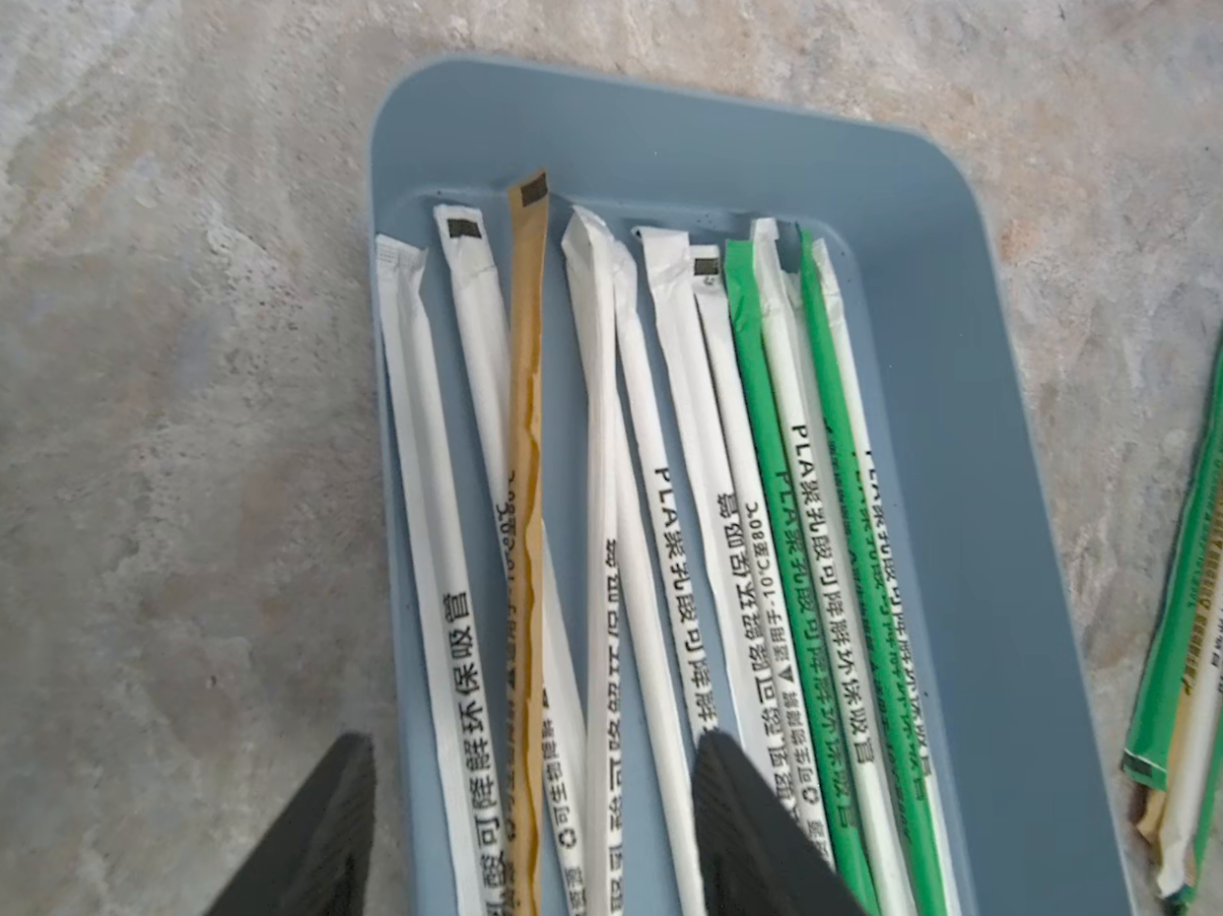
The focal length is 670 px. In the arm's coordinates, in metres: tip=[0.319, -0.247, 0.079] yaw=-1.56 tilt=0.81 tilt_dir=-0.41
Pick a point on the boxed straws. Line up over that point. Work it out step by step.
Boxed straws: pixel (765, 436)
Where the gripper would land: (439, 688)
Gap right in the image ≈ 0.091 m
Gap up in the image ≈ 0.058 m
Image right, in the arm's axes = (cos(yaw), sin(yaw)) = (cos(-1.56), sin(-1.56)) = (0.011, -1.000)
Image up, in the arm's axes = (-sin(yaw), cos(yaw)) = (1.000, 0.011)
Move = gap right × image right + gap up × image up = 0.091 × (0.011, -1.000) + 0.058 × (1.000, 0.011) = (0.059, -0.090) m
Goal = tip + move = (0.319, -0.247) + (0.059, -0.090) = (0.378, -0.337) m
Distance to move = √(0.059² + (-0.090)²) = 0.108 m
Lined up before the move (within 0.02 m)? 0.108 ≥ 0.02, so no
